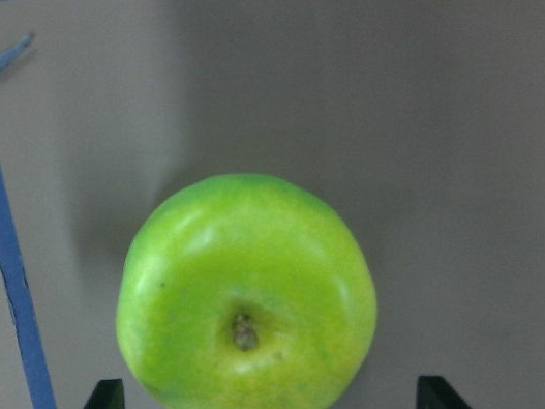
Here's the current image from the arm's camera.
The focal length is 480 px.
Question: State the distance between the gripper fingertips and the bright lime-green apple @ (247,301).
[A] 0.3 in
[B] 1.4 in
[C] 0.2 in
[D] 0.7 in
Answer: B

